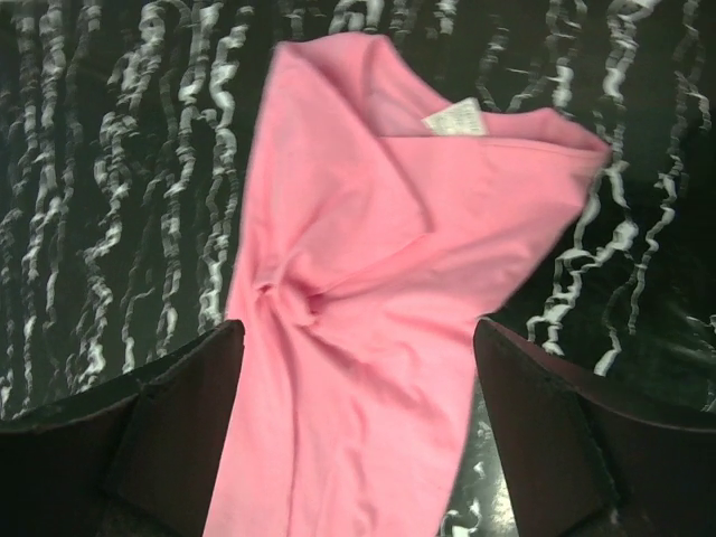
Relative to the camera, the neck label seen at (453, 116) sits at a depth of 0.345 metres.
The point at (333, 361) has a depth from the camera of 0.394 metres.
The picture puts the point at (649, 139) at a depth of 0.299 metres.
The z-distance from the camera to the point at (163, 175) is 0.461 metres.
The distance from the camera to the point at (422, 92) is 0.354 metres.
